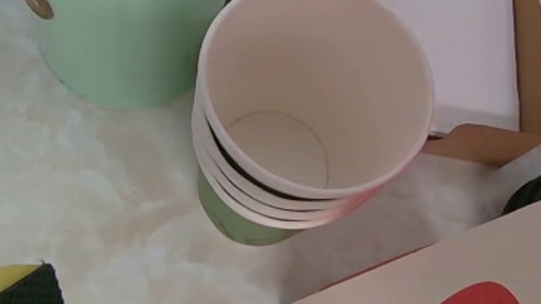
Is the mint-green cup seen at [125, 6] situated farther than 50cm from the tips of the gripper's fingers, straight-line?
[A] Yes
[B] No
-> B
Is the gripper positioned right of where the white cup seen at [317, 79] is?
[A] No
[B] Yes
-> B
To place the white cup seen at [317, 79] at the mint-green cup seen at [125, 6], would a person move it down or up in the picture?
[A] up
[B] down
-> A
